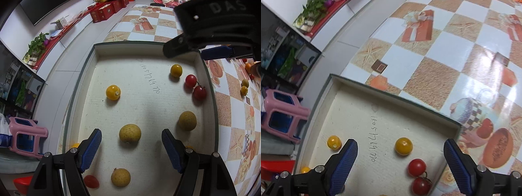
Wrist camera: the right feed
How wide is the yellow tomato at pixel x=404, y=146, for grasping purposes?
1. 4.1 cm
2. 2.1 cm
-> 2
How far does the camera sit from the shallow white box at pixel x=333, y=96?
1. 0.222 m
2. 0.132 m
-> 1
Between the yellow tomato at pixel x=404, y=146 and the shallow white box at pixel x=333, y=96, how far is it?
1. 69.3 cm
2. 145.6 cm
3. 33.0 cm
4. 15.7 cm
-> 4
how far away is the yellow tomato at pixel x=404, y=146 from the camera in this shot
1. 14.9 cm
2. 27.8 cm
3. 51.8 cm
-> 1
